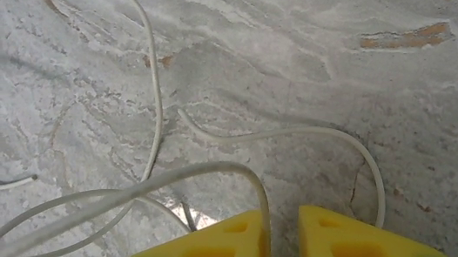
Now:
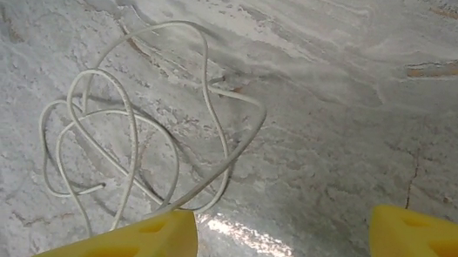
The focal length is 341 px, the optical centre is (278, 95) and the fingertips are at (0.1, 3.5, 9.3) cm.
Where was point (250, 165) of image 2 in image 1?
[177, 147]
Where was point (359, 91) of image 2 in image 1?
[304, 63]
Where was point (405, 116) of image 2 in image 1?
[355, 93]
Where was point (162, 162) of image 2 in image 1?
[77, 142]
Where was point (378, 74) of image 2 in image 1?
[327, 44]
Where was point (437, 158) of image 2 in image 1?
[389, 144]
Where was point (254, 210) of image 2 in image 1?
[179, 200]
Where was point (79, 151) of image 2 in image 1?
out of view
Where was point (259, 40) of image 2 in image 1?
[195, 1]
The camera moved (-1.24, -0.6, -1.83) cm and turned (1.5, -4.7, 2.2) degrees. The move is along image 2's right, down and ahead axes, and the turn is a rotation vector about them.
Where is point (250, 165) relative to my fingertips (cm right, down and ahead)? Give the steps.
Same point in image 1: (177, 147)
Lens distortion: small
Without the rotation = (177, 147) rotated by (-1.5, 4.7, -2.2) degrees = (209, 158)
Shift in x = 209 - 250 = -41 px
Pixels from centre = 209 - 278 = -69 px
Depth = (focal length * move right - pixels from centre * move ahead) / shift = (341 * (-1.24) - (-69) * (-1.83)) / (-41) = (-422.84 - 126.27) / (-41) = -549.11 / (-41) = 13.4 cm
Right of the camera = (x - centre x) * depth / focal length = (250 - 278) * 13.4 / 341 = -1.1 cm
Down from the camera = (y - centre y) * depth / focal length = (165 - 95) * 13.4 / 341 = 2.8 cm
From the fingertips = (right, down, depth) - fingertips = (-1.1, 2.8, 13.4) - (0.1, 3.5, 9.3) = (-1.2, -0.7, 4.1) cm
Would closing now pinch that exact spot? no
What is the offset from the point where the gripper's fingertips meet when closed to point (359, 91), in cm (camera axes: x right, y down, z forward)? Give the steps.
Same point in image 1: (304, 63)
Lens distortion: small
Without the rotation = (304, 63) rotated by (-1.5, 4.7, -2.2) degrees = (331, 70)
Shift in x = 331 - 359 = -28 px
Pixels from centre = 331 - 278 = 53 px
Depth = (focal length * move right - pixels from centre * move ahead) / shift = (341 * (-1.24) - 53 * (-1.83)) / (-28) = (-422.84 - (-96.99)) / (-28) = -325.85 / (-28) = 11.6 cm
Right of the camera = (x - centre x) * depth / focal length = (359 - 278) * 11.6 / 341 = 2.8 cm
Down from the camera = (y - centre y) * depth / focal length = (91 - 95) * 11.6 / 341 = -0.1 cm
From the fingertips = (right, down, depth) - fingertips = (2.8, -0.1, 11.6) - (0.1, 3.5, 9.3) = (2.7, -3.6, 2.3) cm
Would closing now pinch that exact spot? no
